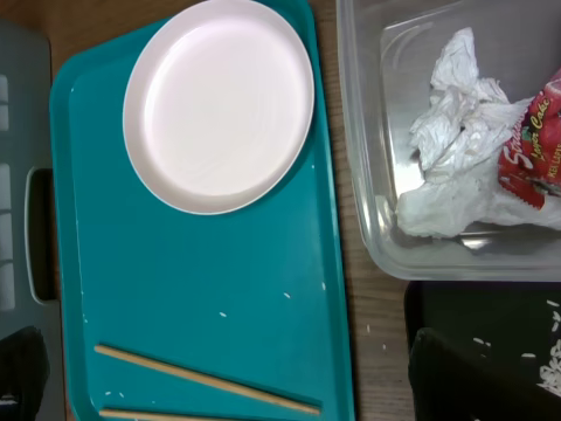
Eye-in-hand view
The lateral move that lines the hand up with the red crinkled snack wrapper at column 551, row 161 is 17 cm to the right.
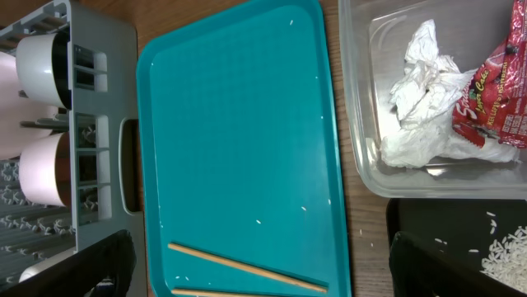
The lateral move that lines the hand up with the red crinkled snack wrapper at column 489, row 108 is 17 cm to the right.
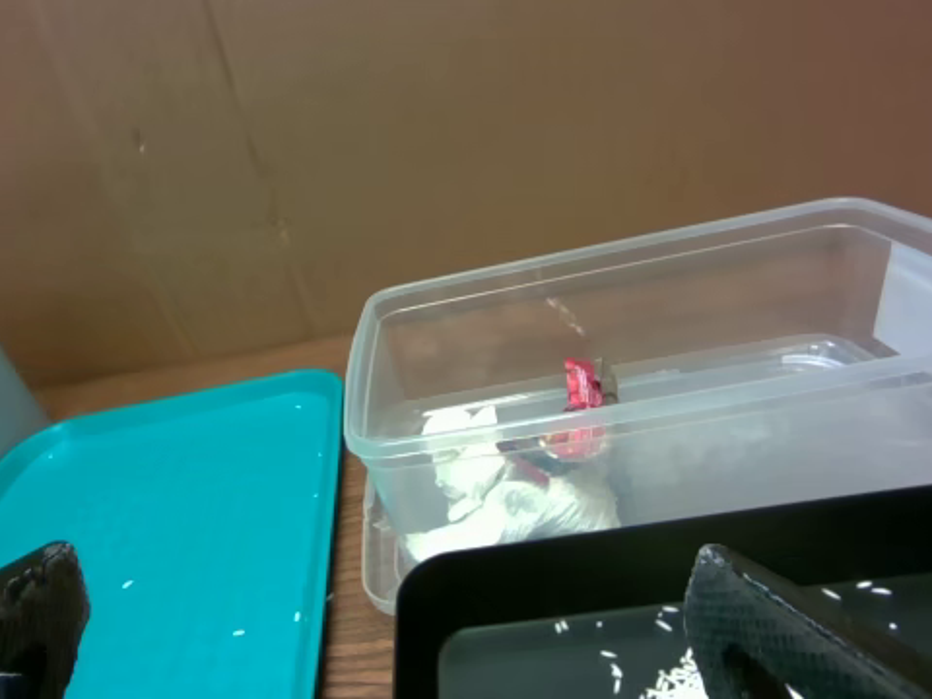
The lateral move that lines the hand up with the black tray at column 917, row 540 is 22 cm to the right.
